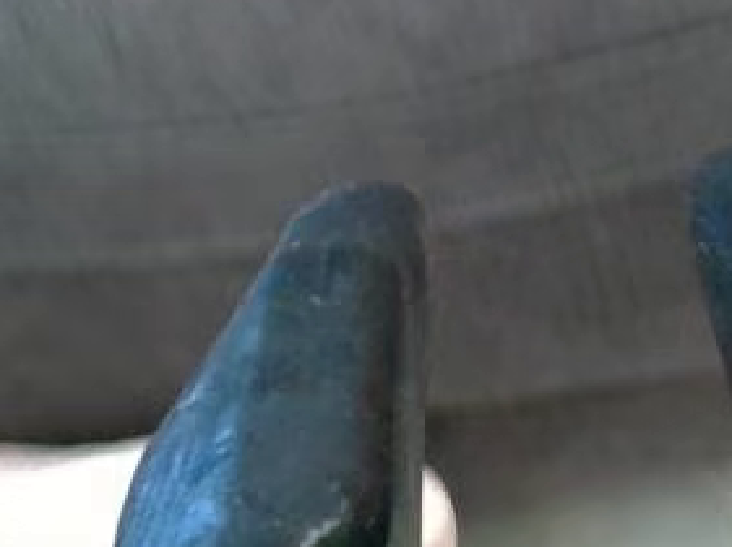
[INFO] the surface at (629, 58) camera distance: 11 in.
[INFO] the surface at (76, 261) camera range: 13 in.
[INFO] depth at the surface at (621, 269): 13 in.
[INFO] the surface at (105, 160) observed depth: 12 in.
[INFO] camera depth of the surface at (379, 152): 12 in.
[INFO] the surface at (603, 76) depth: 11 in.
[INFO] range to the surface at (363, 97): 11 in.
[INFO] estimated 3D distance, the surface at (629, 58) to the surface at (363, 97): 3 in.
